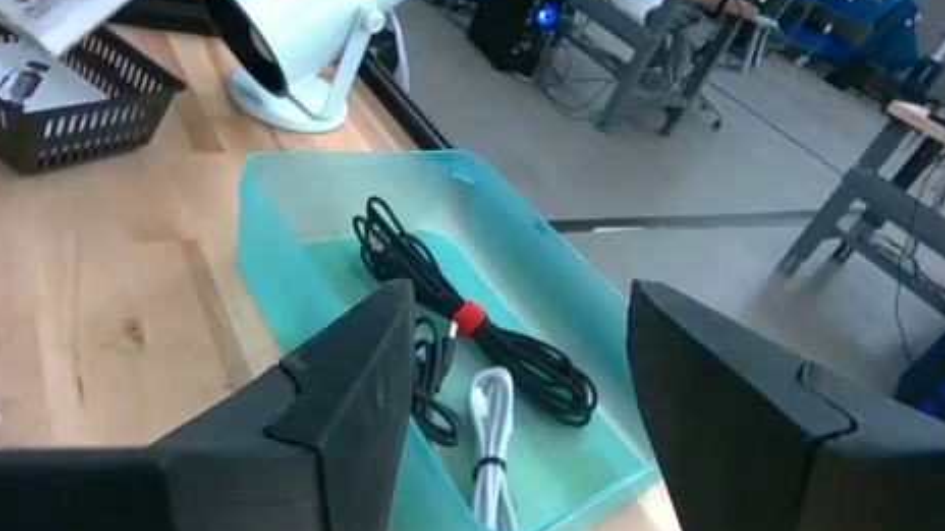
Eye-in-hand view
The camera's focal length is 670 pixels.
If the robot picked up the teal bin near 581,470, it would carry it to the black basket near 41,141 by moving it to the left in the frame.
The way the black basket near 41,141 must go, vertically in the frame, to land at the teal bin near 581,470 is down.
